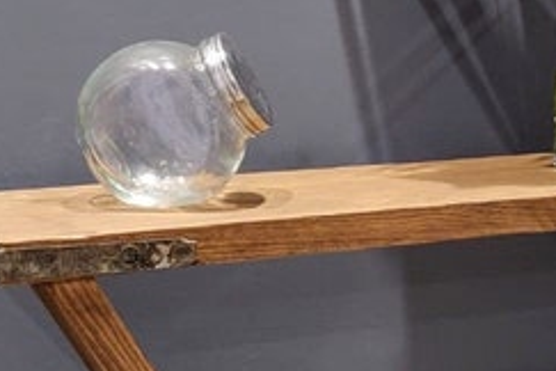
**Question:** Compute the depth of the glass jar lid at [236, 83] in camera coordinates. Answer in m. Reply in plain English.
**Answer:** Its depth is about 1.90 m.

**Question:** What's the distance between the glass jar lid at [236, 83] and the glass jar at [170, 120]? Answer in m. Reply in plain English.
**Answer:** Around 0.06 m.

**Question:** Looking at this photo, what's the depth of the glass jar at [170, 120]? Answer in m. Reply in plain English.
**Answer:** About 1.90 m from the camera.

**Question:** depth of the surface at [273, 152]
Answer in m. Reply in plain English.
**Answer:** It's about 2.18 m away.

